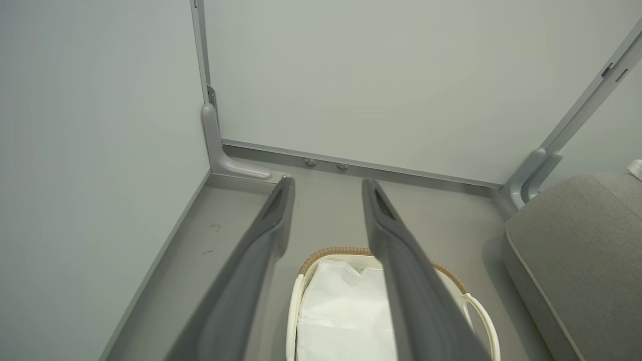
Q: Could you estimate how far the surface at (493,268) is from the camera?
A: The surface at (493,268) sits about 64.4 cm away.
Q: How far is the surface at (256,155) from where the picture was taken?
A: Its depth is about 83.4 cm.
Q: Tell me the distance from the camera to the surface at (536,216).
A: The surface at (536,216) sits about 52.3 cm away.
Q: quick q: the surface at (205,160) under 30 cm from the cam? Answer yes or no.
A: no
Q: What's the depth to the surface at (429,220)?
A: The camera is 74.2 cm from the surface at (429,220).
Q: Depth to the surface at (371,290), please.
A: I'd estimate 47.0 cm.
